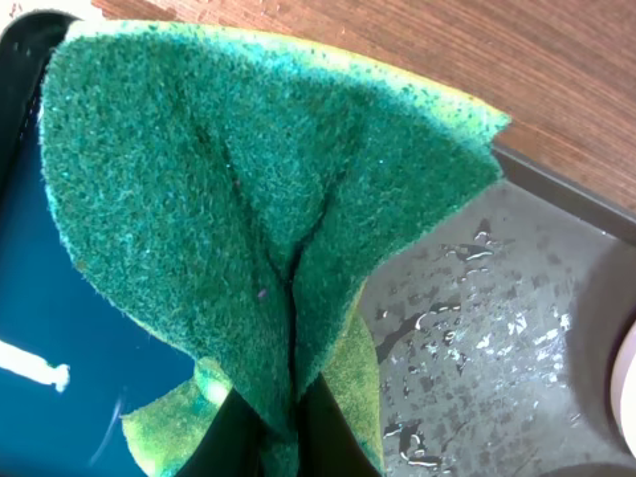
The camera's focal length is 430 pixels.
[request] How far does the camera sit from the grey tray located at (494,318)? Answer in centimeters.
[reply] about 29.7 centimetres
[request] I need to know: is the spot at (61,436) nearer the camera than the spot at (616,292) is?
[reply] yes
[request] Which one is farther, camera-wise: the spot at (577,428) or the spot at (62,452)?
[reply] the spot at (577,428)
[request] What depth does the camera see the spot at (595,202) at? Answer in centimeters.
[reply] about 28.8 centimetres
